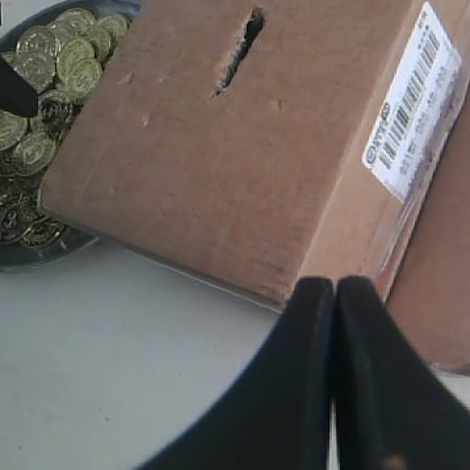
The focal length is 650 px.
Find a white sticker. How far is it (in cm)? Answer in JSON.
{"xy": [419, 92], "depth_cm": 27.6}
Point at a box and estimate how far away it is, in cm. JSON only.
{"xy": [256, 141], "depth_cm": 25.6}
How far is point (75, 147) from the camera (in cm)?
28.5
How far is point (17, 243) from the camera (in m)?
0.406
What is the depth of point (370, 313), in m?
0.100
